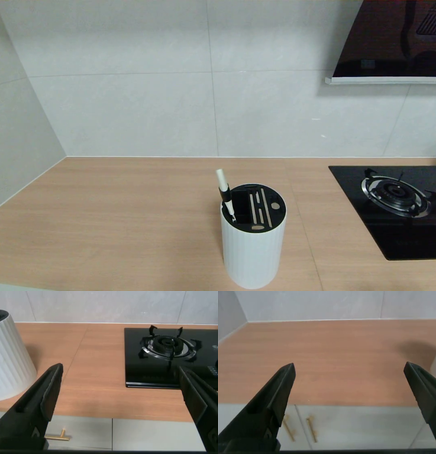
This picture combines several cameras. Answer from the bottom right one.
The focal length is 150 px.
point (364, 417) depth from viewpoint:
40.8 cm
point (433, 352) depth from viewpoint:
50.5 cm
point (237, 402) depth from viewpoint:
41.3 cm
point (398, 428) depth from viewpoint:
44.8 cm
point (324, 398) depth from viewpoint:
39.0 cm
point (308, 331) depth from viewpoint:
73.0 cm
